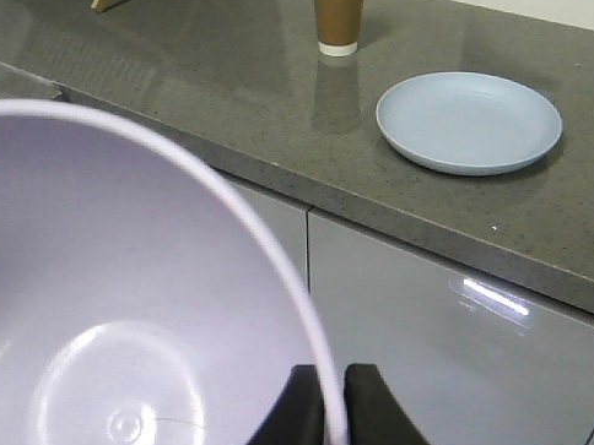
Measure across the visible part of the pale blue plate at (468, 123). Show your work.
True size ≈ 21.8 cm
Opposite edges: (378, 123), (561, 123)
Size in pixels = 561 - 378 = 183 px
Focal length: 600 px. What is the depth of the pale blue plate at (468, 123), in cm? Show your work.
Depth = focal length · true size / size in pixels = 600 · 21.8 / 183 = 71.5 cm
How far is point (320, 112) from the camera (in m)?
0.809
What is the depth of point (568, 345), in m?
0.648
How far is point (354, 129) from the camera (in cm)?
77.6
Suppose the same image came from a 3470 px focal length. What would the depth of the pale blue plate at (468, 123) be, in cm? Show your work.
Depth = focal length · true size / size in pixels = 3470 · 21.8 / 183 = 413.4 cm
